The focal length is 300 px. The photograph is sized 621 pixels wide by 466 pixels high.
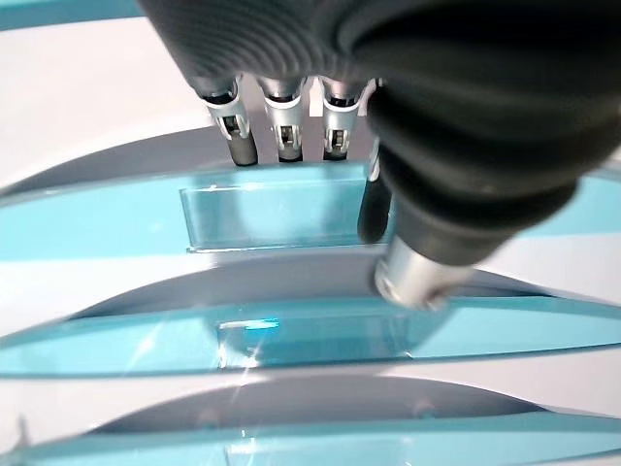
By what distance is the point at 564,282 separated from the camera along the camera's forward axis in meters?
0.153

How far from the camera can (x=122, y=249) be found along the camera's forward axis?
0.154 meters

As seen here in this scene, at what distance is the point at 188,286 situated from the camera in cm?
15.4

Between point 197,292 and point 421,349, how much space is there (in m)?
0.118

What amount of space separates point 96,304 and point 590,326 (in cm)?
24.9

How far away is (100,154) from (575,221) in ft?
0.809

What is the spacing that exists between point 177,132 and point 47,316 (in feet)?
0.394

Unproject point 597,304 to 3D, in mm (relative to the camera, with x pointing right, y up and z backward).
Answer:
(147, -24, -149)

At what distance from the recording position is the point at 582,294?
15.2 centimetres

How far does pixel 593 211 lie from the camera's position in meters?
0.147

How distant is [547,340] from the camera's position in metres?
0.147

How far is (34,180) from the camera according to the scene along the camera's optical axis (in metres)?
0.161

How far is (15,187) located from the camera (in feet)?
0.527

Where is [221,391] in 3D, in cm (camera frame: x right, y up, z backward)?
(-4.3, -7.0, -15.4)
